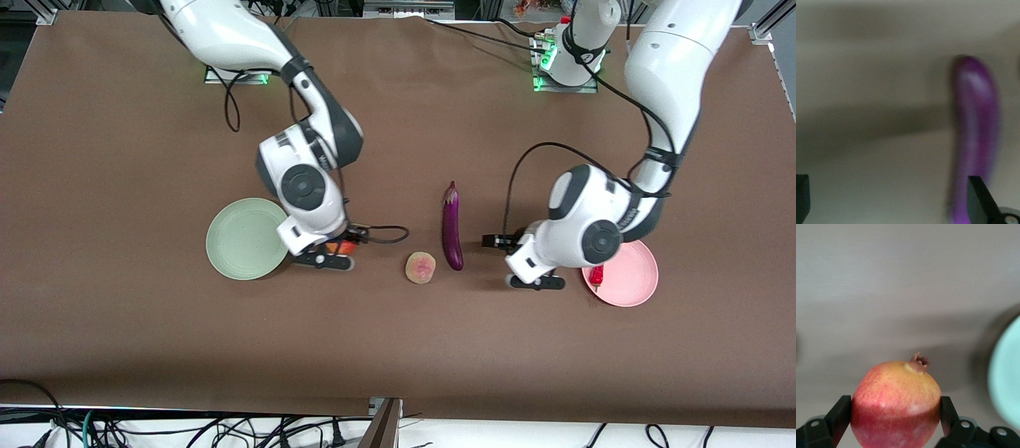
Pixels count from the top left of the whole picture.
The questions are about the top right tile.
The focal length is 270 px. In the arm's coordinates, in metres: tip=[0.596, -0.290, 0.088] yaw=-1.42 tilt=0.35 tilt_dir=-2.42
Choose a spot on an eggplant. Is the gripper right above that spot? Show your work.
Eggplant: at (976, 133)
Going straight down, the gripper lands at: (875, 112)
Offset right in the picture ≈ 0.086 m
Offset up in the picture ≈ -0.015 m
Picture right, in the arm's axes = (cos(yaw), sin(yaw)) = (cos(-1.42), sin(-1.42)) = (0.150, -0.989)
Picture up, in the arm's axes = (-sin(yaw), cos(yaw)) = (0.989, 0.150)
Move = offset right * picture right + offset up * picture up = 0.086 * (0.150, -0.989) + (-0.015) * (0.989, 0.150) = (-0.002, -0.087) m
Target = tip + move = (0.596, -0.290) + (-0.002, -0.087) = (0.594, -0.377) m
Length of the move = sqrt((-0.002)^2 + (-0.087)^2) = 0.087 m
Lined up (within 0.02 m)? 0.087 >= 0.02, so no
